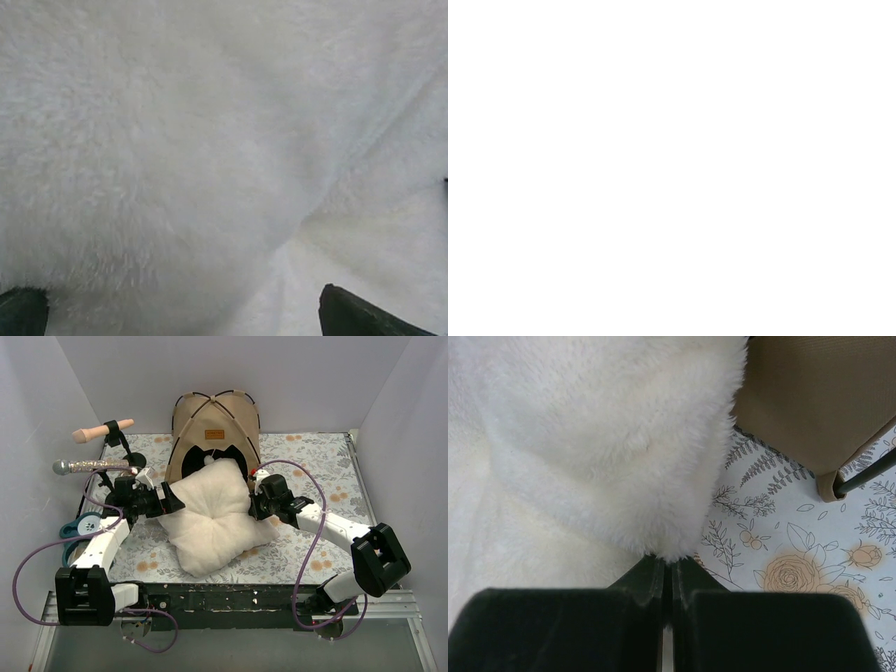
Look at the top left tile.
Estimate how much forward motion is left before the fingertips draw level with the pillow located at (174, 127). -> 2.6 centimeters
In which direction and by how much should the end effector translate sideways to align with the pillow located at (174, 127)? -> left: 0.3 centimeters
